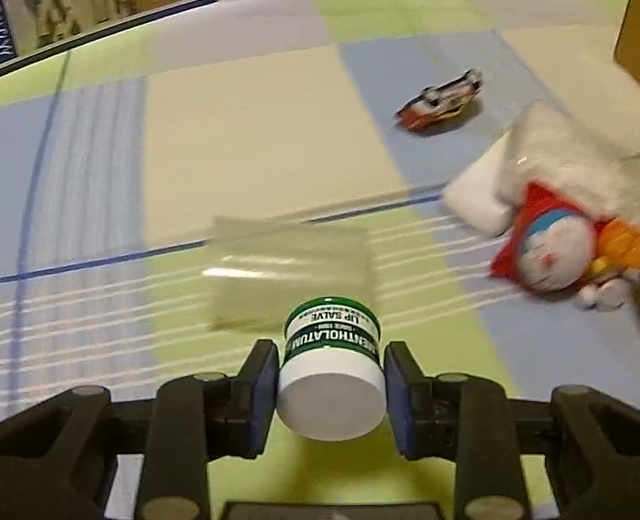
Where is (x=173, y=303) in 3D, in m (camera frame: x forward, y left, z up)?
(0.257, 0.070, -0.021)

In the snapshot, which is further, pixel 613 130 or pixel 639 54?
pixel 639 54

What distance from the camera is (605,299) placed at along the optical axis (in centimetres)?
24.5

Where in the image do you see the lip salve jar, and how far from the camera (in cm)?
(331, 377), 13.4 cm

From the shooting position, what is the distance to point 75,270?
268mm

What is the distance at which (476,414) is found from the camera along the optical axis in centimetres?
9.0

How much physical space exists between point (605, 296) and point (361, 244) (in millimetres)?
123

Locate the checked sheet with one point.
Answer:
(229,96)

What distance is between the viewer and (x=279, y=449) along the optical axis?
0.694 feet

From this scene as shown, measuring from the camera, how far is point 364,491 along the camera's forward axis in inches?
7.87

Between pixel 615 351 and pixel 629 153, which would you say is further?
pixel 629 153

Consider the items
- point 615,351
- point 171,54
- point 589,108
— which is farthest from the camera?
point 171,54

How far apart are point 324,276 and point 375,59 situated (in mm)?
221

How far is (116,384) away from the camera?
9.01 inches

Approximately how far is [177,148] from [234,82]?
3.03 inches

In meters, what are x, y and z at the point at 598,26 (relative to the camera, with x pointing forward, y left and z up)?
(0.449, -0.268, 0.220)

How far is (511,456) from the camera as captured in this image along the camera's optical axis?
7.5 cm

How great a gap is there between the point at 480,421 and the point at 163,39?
1.362 ft

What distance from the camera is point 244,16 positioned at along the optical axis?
1.432 feet
